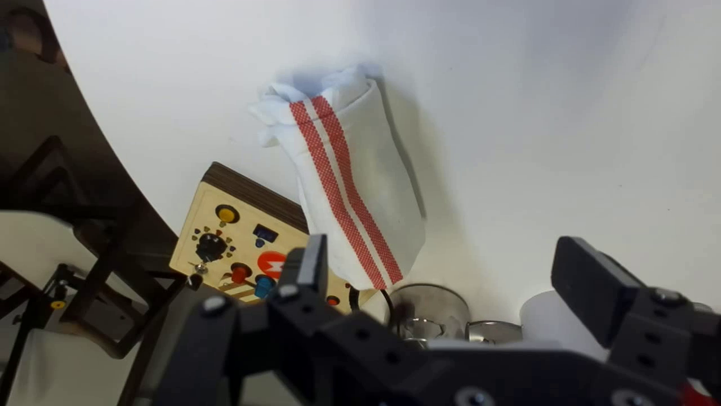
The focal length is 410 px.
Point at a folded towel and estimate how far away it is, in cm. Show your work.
Position in the image: (350, 179)
Opposite edges: (310, 74), (381, 289)
Apparent size = √((381 − 310)² + (289 − 74)²) = 226 px
Physical size ≈ 17.6 cm
Depth = focal length × physical size ÷ apparent size = 410 × 17.6 ÷ 226 = 31.9 cm
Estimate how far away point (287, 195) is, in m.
0.404
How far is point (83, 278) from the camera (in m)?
1.175
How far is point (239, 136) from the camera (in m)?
0.366
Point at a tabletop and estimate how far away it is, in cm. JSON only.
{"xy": [524, 141], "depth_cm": 31.8}
